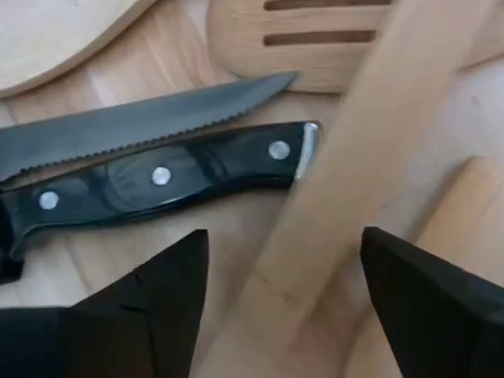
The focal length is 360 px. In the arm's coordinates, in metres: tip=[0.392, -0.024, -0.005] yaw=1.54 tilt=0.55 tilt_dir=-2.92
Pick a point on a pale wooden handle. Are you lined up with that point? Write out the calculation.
Pale wooden handle: at (322, 202)
Going straight down, the gripper lands at: (291, 245)
Offset right in the picture ≈ 0.010 m
Offset up in the picture ≈ 0.012 m
Picture right, in the arm's axes = (cos(yaw), sin(yaw)) = (cos(1.54), sin(1.54)) = (0.031, 1.000)
Picture up, in the arm's axes = (-sin(yaw), cos(yaw)) = (-1.000, 0.031)
Move = offset right × picture right + offset up × picture up = 0.010 × (0.031, 1.000) + 0.012 × (-1.000, 0.031) = (-0.012, 0.010) m
Goal = tip + move = (0.392, -0.024) + (-0.012, 0.010) = (0.380, -0.014) m
Length of the move = √((-0.012)² + 0.010²) = 0.016 m
Lined up (within 0.02 m)? 0.016 < 0.02, so yes
